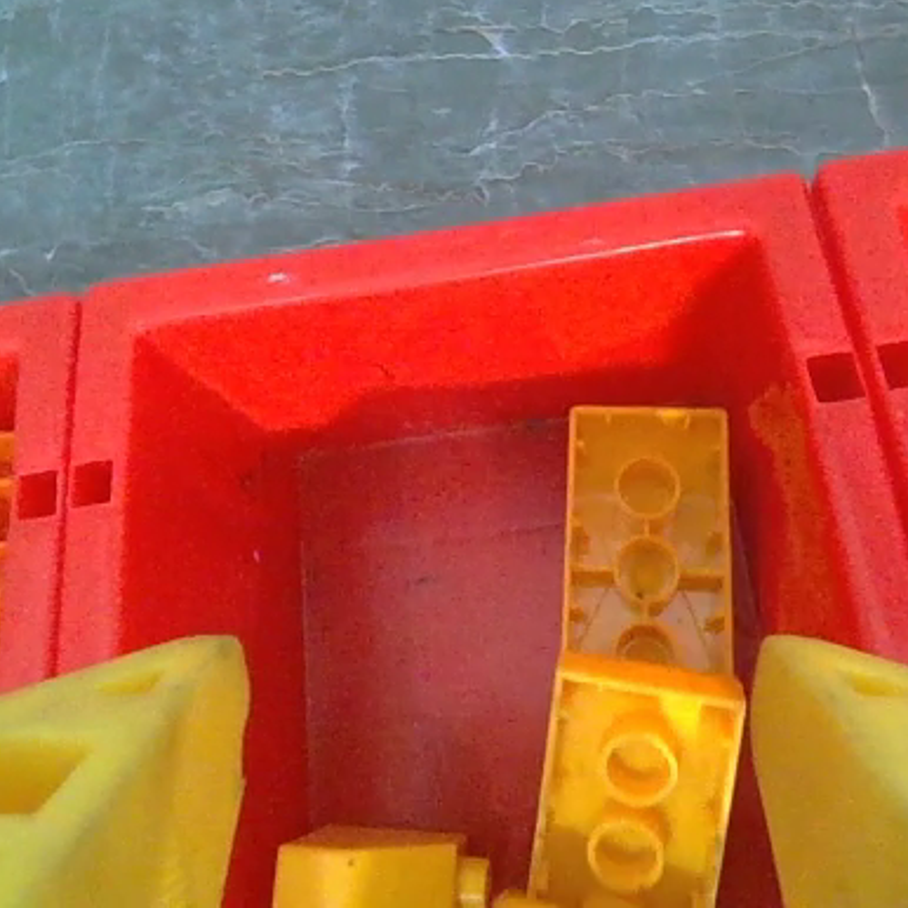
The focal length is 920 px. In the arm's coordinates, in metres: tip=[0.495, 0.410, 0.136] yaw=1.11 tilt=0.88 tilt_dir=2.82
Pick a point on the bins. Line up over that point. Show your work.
Bins: at (445, 262)
Going straight down, the gripper lands at: (567, 704)
Offset right in the picture ≈ -0.014 m
Offset up in the picture ≈ 0.064 m
Picture right, in the arm's axes = (cos(yaw), sin(yaw)) = (cos(1.11), sin(1.11)) = (0.445, 0.896)
Picture up, in the arm's axes = (-sin(yaw), cos(yaw)) = (-0.896, 0.445)
Move = offset right × picture right + offset up × picture up = -0.014 × (0.445, 0.896) + 0.064 × (-0.896, 0.445) = (-0.064, 0.016) m
Target = tip + move = (0.495, 0.410) + (-0.064, 0.016) = (0.431, 0.426) m
Distance to move = √((-0.064)² + 0.016²) = 0.066 m
Already lined up (within 0.02 m)? 0.066 ≥ 0.02, so no
